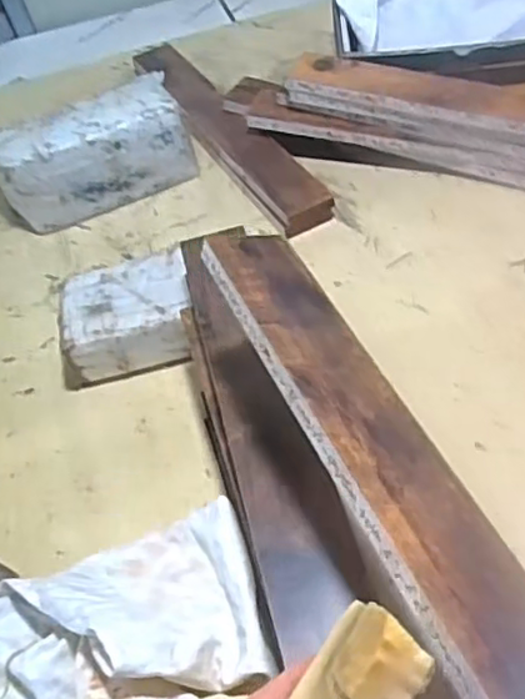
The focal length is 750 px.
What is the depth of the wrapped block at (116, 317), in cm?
72.6
